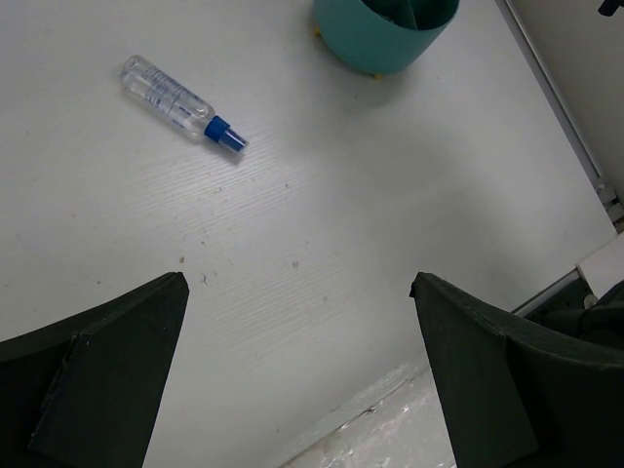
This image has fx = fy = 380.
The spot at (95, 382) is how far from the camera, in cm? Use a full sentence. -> Looking through the camera, the spot at (95, 382) is about 8.8 centimeters away.
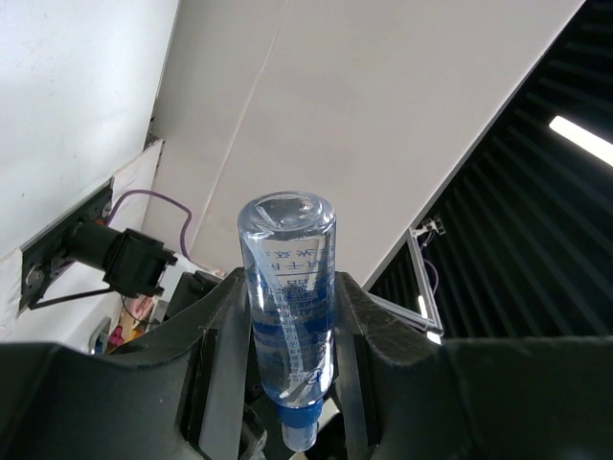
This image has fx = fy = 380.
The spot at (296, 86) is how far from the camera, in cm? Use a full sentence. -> Looking through the camera, the spot at (296, 86) is about 67.4 centimeters away.
